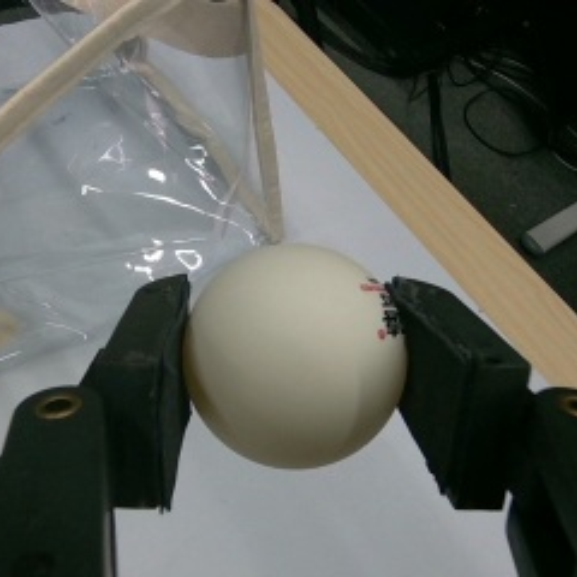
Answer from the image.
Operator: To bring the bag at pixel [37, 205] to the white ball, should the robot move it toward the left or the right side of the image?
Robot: Right
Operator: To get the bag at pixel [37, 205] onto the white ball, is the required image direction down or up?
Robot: Down
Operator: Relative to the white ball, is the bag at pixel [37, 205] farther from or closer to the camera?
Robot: Farther
